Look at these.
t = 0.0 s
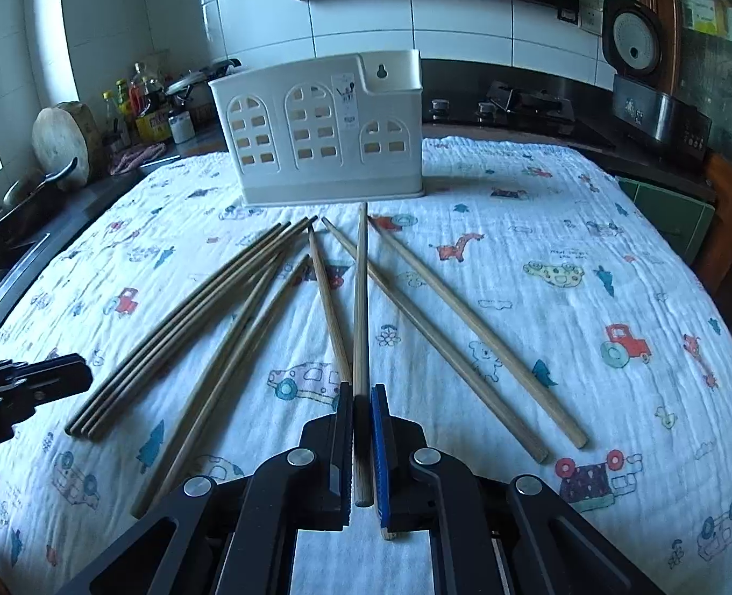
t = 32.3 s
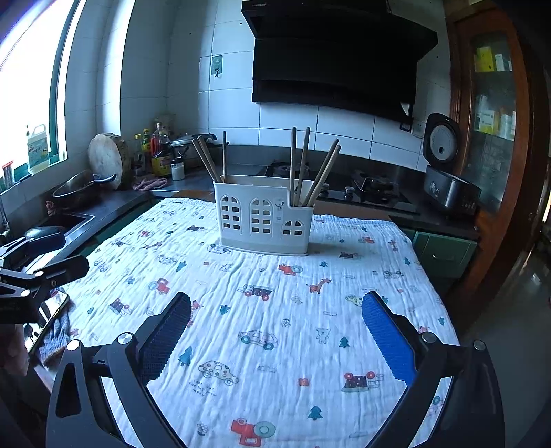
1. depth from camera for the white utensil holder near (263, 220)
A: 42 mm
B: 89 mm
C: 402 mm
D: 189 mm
C: 402 mm
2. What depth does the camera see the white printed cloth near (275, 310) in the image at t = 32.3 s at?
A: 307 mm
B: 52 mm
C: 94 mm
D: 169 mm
A: 307 mm
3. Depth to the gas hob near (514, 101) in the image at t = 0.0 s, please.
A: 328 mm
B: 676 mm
B: 676 mm
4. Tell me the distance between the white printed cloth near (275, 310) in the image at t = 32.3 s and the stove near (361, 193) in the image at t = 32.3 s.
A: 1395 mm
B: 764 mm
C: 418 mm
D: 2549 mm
B: 764 mm
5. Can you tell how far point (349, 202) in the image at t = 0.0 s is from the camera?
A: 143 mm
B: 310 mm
B: 310 mm
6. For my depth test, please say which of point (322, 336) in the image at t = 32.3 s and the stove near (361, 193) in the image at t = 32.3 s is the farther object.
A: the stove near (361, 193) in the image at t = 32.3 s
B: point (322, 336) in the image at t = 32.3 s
A: the stove near (361, 193) in the image at t = 32.3 s
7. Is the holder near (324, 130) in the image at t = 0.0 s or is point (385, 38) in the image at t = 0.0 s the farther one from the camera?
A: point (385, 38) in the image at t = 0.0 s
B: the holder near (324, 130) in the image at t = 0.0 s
A: point (385, 38) in the image at t = 0.0 s
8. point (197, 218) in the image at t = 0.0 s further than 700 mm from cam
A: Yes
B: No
B: No
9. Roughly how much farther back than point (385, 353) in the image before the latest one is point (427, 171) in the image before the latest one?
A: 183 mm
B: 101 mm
A: 183 mm
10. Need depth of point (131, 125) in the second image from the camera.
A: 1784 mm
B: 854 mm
B: 854 mm
